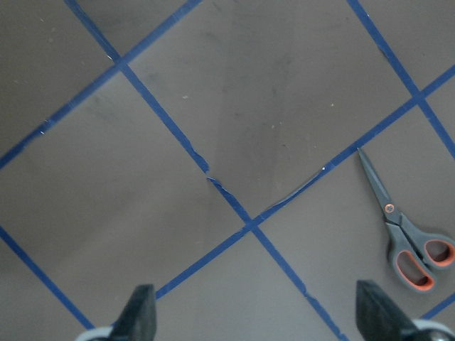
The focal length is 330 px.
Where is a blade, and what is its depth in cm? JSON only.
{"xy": [391, 212], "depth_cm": 39.0}
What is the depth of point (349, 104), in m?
0.374
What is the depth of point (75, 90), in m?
0.369
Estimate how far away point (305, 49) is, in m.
0.365
